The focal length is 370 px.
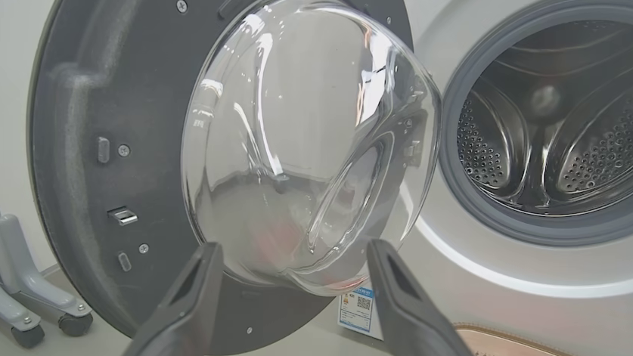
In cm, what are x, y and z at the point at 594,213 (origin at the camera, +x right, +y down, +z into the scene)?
(37.2, 4.8, 51.5)

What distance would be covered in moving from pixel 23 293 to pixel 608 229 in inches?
41.37

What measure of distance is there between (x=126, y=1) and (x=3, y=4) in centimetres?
65.4

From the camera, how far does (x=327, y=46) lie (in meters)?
0.26

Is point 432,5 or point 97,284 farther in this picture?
point 432,5

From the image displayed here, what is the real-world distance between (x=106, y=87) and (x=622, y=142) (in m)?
0.58

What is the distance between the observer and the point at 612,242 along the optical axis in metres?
0.51

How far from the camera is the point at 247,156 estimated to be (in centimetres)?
24.9

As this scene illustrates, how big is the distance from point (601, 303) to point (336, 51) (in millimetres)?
519

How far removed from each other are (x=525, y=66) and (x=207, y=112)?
0.45 meters

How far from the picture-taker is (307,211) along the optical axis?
0.27 metres

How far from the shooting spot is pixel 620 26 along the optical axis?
1.423 feet

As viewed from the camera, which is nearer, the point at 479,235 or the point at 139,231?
the point at 139,231

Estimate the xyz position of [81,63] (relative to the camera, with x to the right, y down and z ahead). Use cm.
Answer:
(-13.5, -6.6, 20.2)

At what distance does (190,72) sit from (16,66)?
69.0 centimetres

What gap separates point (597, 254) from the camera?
0.52 metres

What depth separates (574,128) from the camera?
0.52 meters

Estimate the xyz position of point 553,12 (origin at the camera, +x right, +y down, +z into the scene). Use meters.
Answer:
(0.278, -0.194, 0.451)

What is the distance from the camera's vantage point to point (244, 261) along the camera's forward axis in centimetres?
27.8

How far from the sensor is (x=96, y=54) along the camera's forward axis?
204mm

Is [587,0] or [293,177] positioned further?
[587,0]
